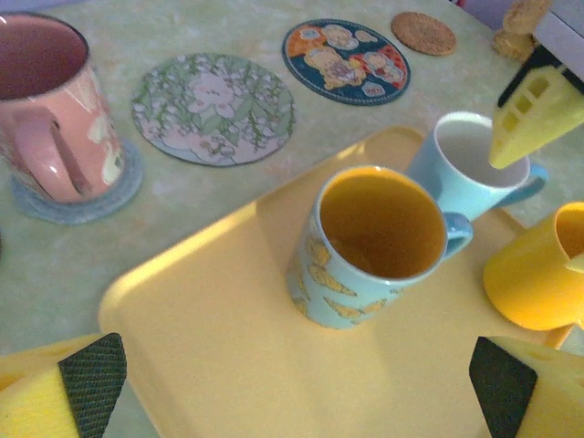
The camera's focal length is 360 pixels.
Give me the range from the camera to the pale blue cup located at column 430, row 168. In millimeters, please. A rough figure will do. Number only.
293

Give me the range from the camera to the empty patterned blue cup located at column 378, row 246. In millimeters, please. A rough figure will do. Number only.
301

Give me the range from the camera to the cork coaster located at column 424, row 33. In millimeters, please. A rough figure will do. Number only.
561

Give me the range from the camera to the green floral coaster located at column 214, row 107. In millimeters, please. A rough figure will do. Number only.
403

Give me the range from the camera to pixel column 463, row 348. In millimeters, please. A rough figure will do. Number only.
306

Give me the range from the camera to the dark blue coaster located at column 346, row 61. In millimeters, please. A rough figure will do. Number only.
489

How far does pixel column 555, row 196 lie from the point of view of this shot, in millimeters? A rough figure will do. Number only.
430

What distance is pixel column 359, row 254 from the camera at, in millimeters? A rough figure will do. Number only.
326

